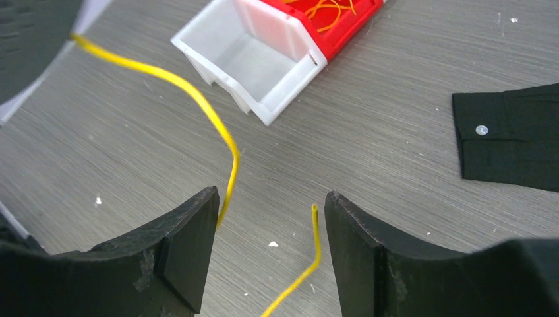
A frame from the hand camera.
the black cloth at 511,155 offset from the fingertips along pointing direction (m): 0.12
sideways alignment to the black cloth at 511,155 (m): 0.26 to the right
